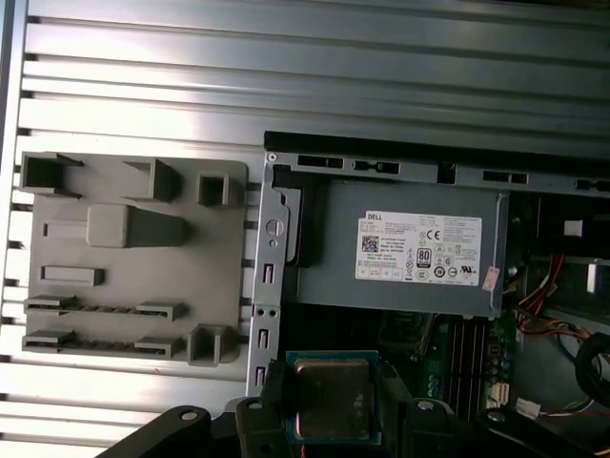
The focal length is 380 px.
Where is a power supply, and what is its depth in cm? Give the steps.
Position in the image: (410, 252)
Opposite edges: (318, 239), (503, 253)
Span in pixels = sqrt((503 - 318)**2 + (253 - 239)**2) = 186 px
True span ~ 11.6 cm
Distance = focal length * true span / span in pixels = 380 * 11.6 / 186 = 23.7 cm
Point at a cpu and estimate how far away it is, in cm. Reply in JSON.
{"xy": [333, 399], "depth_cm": 14.8}
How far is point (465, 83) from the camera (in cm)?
39.7
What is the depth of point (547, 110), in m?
0.396
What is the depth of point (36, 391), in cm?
39.3
